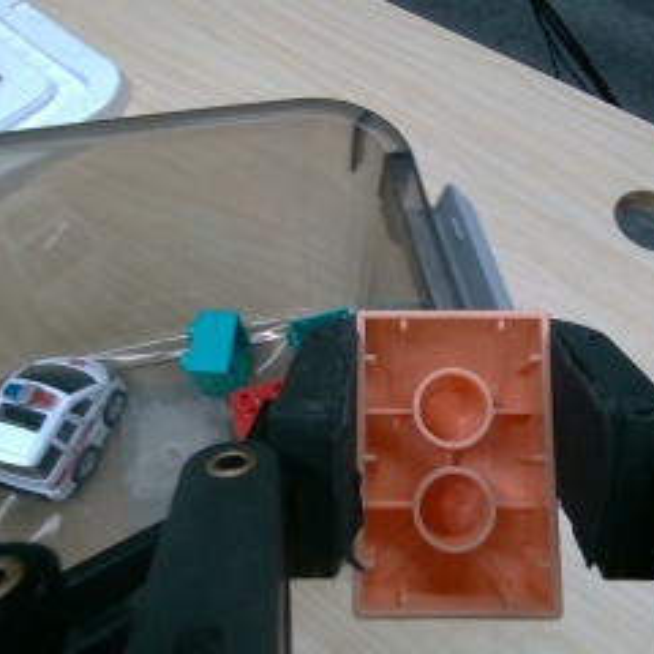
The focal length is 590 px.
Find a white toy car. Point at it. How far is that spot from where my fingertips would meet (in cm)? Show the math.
Where the fingertips would meet: at (446, 361), depth ≈ 11.2 cm
White toy car: at (53, 415), depth ≈ 24.6 cm
Forward = object depth − fingertip depth = 24.6 − 11.2 = 13.4 cm
Right of the fingertips ≈ -15.4 cm
Down from the fingertips ≈ 3.1 cm
Total distance = √(forward² + right² + down²) = √(13.4² + (-15.4)² + 3.1²) = 20.6 cm
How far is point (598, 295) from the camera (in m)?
0.346
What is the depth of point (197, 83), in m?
0.410
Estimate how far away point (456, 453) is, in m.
0.092
